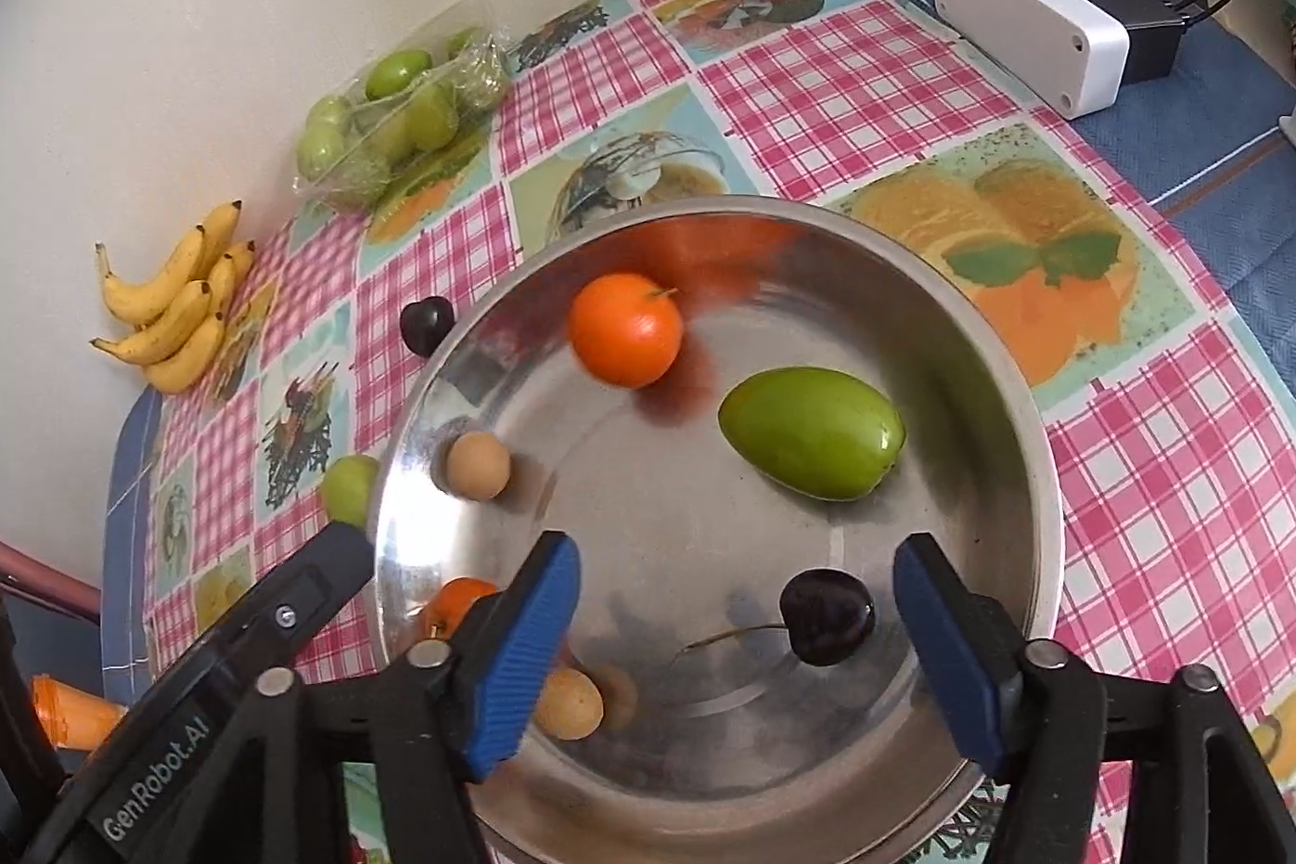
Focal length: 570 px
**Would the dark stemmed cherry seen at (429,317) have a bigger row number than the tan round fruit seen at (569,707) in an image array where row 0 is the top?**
No

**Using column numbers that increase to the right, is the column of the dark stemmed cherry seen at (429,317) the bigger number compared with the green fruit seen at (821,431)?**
No

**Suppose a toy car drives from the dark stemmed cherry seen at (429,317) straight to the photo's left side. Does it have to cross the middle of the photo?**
No

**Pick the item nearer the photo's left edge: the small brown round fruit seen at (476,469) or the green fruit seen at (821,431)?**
The small brown round fruit

